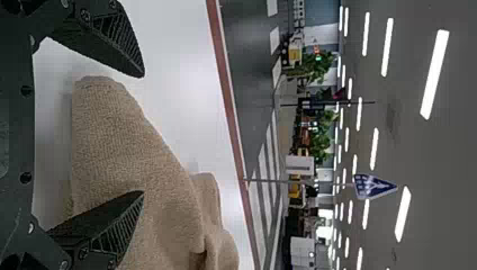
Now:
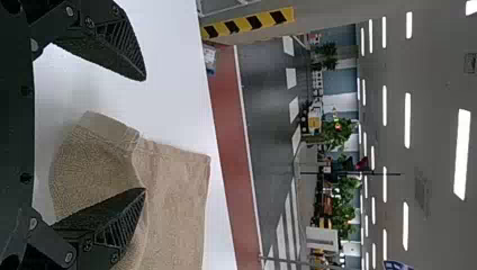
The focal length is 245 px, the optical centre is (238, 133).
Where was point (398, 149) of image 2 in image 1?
[375, 78]
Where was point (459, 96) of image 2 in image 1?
[441, 16]
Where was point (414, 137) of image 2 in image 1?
[391, 65]
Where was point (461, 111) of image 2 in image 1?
[440, 33]
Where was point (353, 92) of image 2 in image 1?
[335, 23]
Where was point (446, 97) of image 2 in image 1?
[427, 19]
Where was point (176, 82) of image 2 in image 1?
out of view
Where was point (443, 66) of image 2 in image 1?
out of view
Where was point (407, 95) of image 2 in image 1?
[390, 21]
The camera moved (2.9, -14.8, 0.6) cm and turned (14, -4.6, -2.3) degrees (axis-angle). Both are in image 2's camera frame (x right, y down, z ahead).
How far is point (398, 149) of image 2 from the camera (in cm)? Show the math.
In image 1: (375, 78)
Lens distortion: small
Corrected for the turn = (375, 78) rotated by (-14, 4.6, 2.3) degrees = (400, 144)
Disparity in y = 144 - 149 = -5 px, too small to triangulate
Estimated depth: about 650.3 cm
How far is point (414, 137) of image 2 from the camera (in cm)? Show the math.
In image 1: (391, 65)
Lens distortion: small
Corrected for the turn = (391, 65) rotated by (-14, 4.6, 2.3) degrees = (415, 131)
Disparity in y = 131 - 137 = -6 px, too small to triangulate
Estimated depth: about 526.6 cm
